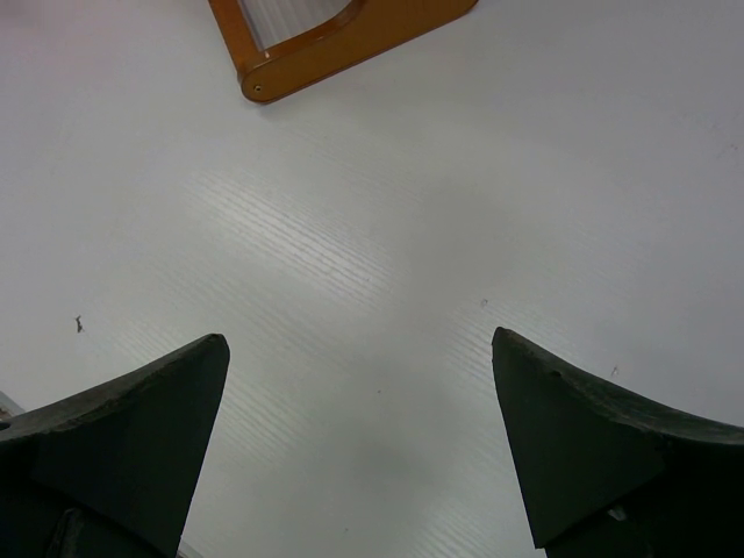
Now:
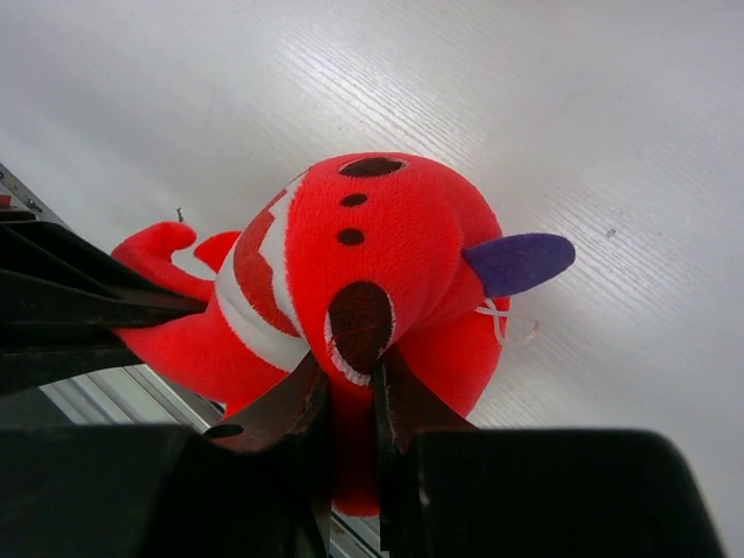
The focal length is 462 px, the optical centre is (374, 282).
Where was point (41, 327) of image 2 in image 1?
out of view
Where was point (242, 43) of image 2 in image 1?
[150, 166]
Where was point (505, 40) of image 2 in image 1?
[377, 156]
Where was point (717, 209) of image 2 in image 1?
[562, 275]
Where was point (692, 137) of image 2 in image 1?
[531, 221]
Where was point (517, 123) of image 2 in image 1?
[394, 219]
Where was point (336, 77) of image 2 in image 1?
[237, 190]
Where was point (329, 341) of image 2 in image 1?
moved
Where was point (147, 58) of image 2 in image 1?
[56, 181]
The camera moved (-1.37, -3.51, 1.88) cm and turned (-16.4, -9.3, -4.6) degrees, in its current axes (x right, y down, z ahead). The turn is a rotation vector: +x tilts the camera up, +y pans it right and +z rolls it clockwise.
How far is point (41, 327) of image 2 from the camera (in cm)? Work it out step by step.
Match in image 1: out of view, so can't triangulate
Depth by eye: about 15.3 cm
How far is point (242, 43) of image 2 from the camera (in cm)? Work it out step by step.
Match in image 1: (150, 166)
Lens distortion: small
Without the rotation = (150, 166) rotated by (16.4, 9.3, 4.6) degrees = (231, 7)
Parallax in y = 7 - 43 = -36 px
Pixels from centre = 7 - 282 = -275 px
Depth = (focal length * move down - pixels from centre * move ahead) / parallax = (462 * (-3.51) - (-275) * 1.88) / (-36) = (-1621.62 - (-517)) / (-36) = -1104.62 / (-36) = 30.7 cm
